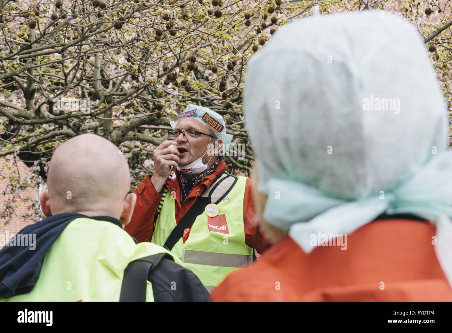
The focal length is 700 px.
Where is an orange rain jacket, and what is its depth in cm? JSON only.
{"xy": [154, 198], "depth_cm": 203.5}
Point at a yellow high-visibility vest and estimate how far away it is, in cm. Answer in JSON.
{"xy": [209, 235], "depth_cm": 197.0}
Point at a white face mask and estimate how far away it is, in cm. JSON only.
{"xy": [195, 166], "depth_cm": 218.0}
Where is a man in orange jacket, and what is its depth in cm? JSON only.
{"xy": [190, 191], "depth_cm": 212.0}
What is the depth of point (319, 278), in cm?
110.6
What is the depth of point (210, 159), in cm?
223.3
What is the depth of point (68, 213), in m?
1.411
